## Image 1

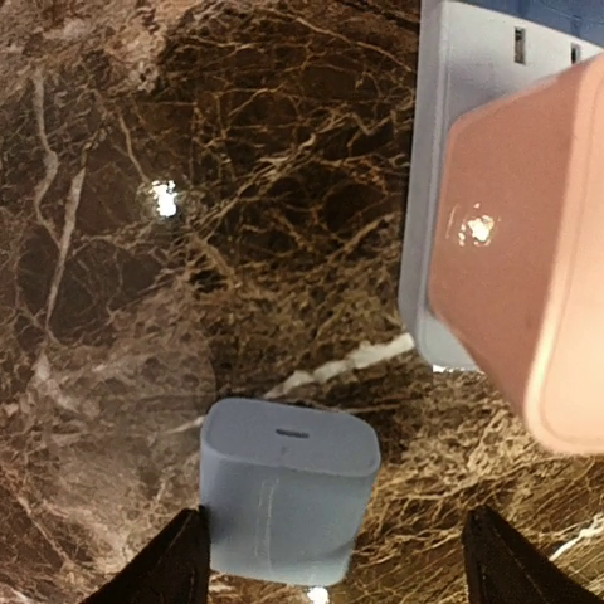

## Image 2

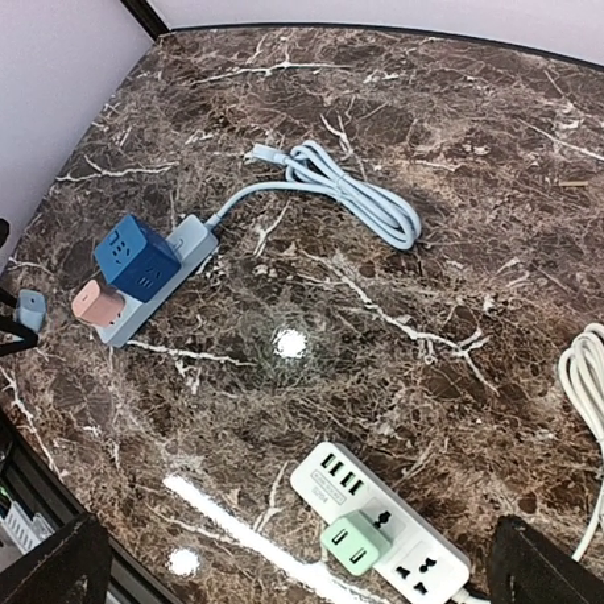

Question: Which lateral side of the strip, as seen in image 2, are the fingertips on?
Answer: right

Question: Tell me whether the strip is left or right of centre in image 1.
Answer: right

